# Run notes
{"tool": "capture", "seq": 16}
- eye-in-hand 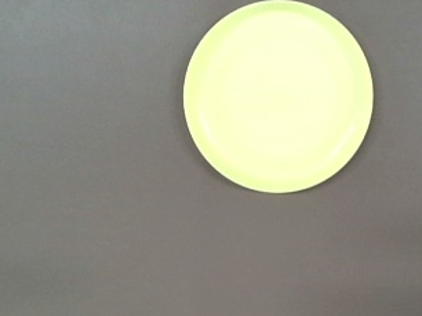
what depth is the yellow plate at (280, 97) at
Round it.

about 53 centimetres

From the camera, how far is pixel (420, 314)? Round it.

about 55 centimetres

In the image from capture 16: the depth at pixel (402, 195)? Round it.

about 54 centimetres

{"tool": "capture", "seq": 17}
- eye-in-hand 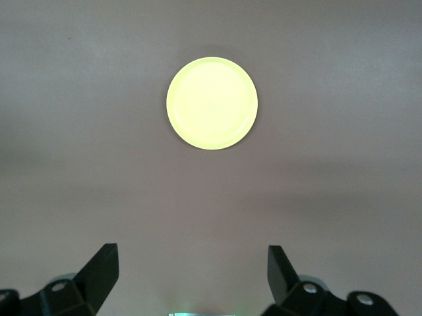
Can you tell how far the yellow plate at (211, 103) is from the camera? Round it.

about 53 centimetres

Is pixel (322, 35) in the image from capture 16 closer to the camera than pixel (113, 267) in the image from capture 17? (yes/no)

no

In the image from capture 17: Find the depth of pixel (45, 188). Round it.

about 58 centimetres

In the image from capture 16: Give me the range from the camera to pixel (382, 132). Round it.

about 53 centimetres

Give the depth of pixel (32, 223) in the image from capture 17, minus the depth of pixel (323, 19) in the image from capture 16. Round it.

8 centimetres

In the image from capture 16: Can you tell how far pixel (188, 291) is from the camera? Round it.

about 57 centimetres

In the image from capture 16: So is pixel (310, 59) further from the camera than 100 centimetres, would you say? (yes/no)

no

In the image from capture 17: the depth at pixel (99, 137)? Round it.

about 55 centimetres

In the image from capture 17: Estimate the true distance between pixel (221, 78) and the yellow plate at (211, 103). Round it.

about 5 centimetres

